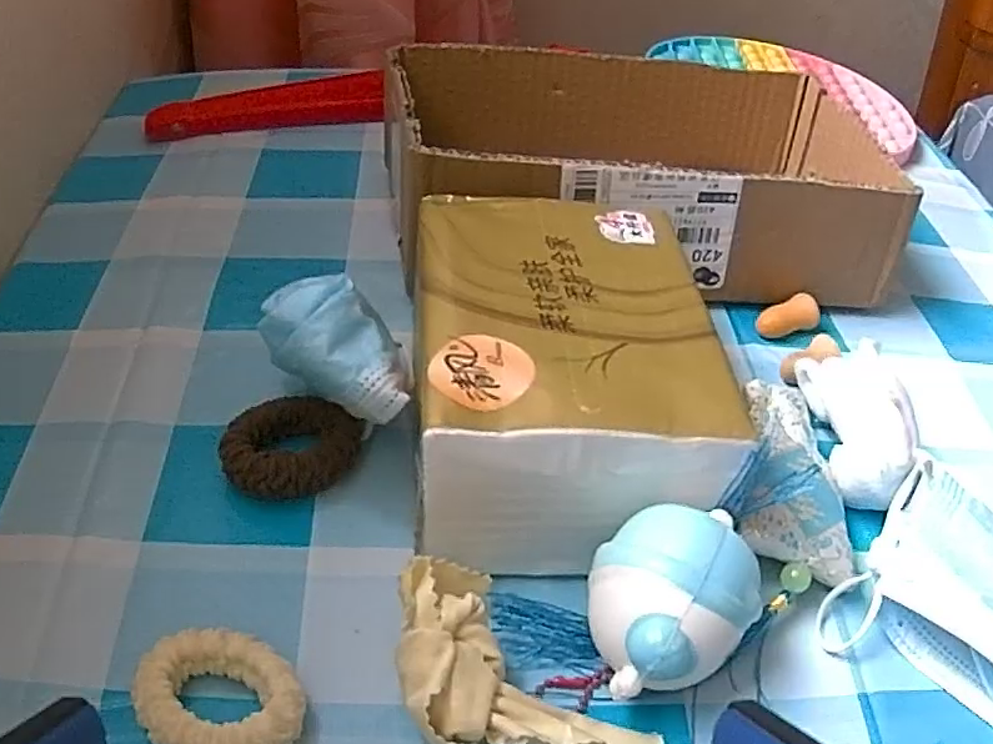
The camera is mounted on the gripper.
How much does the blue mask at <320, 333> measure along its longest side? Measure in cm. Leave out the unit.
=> 5.2
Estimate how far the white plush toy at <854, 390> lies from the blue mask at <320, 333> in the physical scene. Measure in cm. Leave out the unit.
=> 18.2
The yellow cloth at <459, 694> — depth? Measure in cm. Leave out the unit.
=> 23.4
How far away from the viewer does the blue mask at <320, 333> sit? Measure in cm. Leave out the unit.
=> 27.7
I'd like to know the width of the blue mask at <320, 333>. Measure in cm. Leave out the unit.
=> 3.1
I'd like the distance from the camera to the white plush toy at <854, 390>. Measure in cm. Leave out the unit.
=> 29.5
